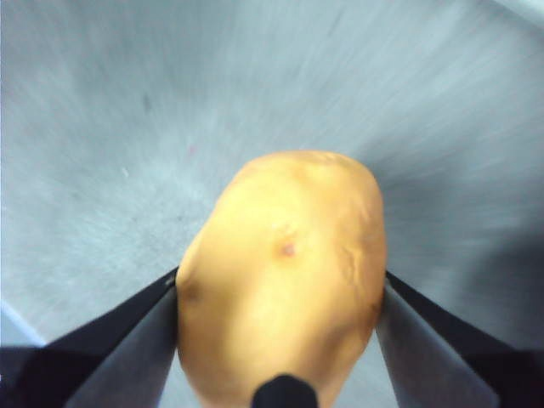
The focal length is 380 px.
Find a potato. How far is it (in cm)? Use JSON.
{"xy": [282, 271], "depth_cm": 9.4}
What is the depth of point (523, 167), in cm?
19.3
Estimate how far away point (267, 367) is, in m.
0.086
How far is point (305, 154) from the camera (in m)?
0.119
